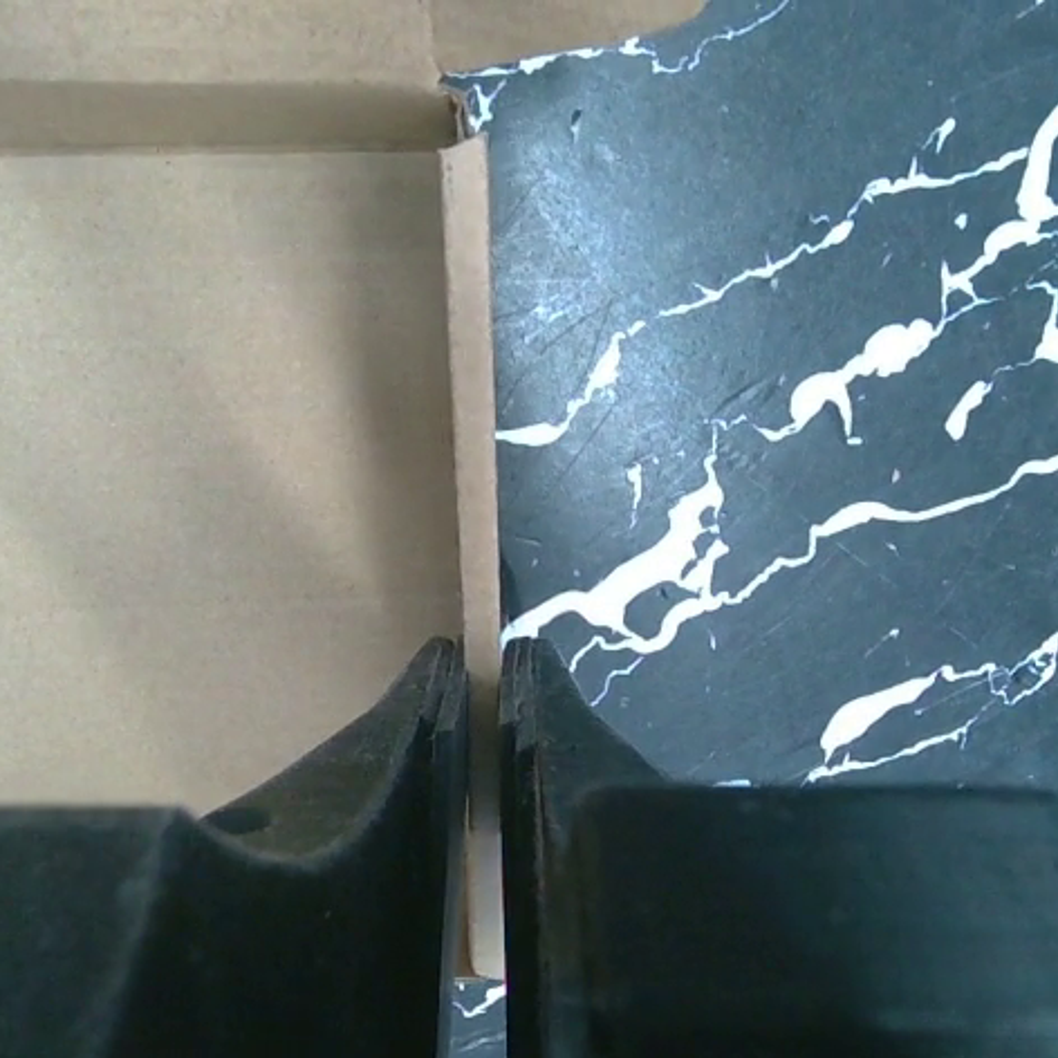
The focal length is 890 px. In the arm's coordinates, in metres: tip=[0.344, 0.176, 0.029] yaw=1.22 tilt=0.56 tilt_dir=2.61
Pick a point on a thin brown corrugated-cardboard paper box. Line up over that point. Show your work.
Thin brown corrugated-cardboard paper box: pixel (158, 357)
Where the gripper would land: (487, 645)
Error right in the image ≈ -0.050 m
Error up in the image ≈ 0.048 m
Image right, in the arm's axes = (cos(yaw), sin(yaw)) = (cos(1.22), sin(1.22)) = (0.344, 0.939)
Image up, in the arm's axes = (-sin(yaw), cos(yaw)) = (-0.939, 0.344)
Move = error right × image right + error up × image up = -0.050 × (0.344, 0.939) + 0.048 × (-0.939, 0.344) = (-0.062, -0.030) m
Target = tip + move = (0.344, 0.176) + (-0.062, -0.030) = (0.282, 0.146) m
Distance to move = √((-0.062)² + (-0.030)²) = 0.069 m
Already lined up (within 0.02 m)? 0.069 ≥ 0.02, so no
